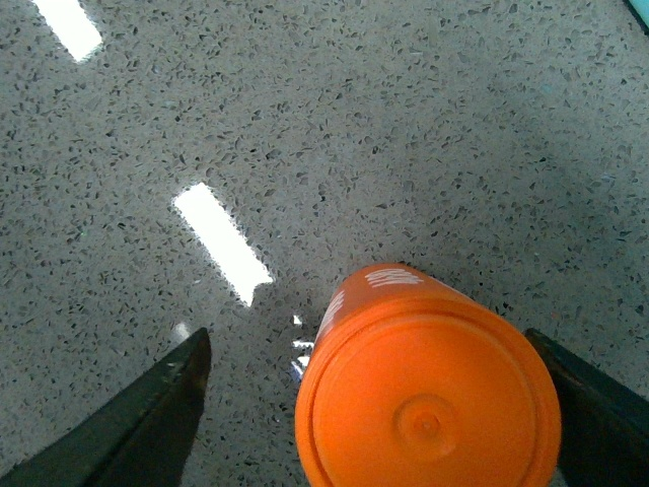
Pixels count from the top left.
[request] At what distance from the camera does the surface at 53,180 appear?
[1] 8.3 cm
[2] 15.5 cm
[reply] 2
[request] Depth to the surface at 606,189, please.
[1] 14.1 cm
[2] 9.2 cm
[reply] 1
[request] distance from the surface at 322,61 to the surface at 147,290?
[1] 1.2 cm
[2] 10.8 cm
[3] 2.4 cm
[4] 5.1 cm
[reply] 2
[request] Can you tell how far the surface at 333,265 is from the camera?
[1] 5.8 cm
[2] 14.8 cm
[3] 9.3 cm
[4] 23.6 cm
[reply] 2
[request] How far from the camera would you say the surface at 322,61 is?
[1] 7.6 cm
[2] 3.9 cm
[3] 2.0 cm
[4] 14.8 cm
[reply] 4
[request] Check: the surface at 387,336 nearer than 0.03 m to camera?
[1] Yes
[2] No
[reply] 2
